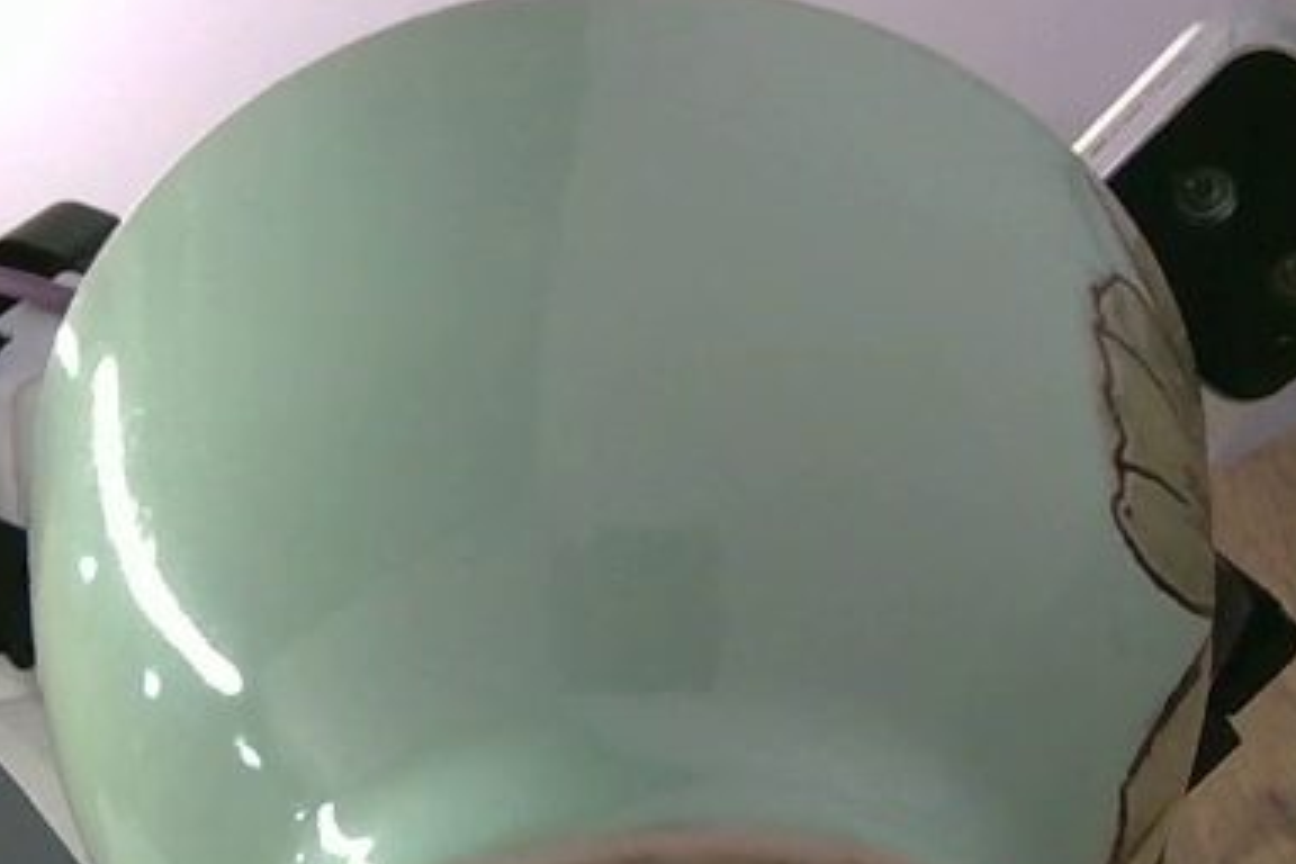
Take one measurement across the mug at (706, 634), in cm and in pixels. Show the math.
True size ~ 9.2 cm
Opposite edges: (46, 685), (1211, 596)
Size in pixels = sqrt((1211 - 46)**2 + (685 - 596)**2) = 1168 px
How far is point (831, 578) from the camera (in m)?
0.084
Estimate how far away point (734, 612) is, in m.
0.082
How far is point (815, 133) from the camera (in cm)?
10.0
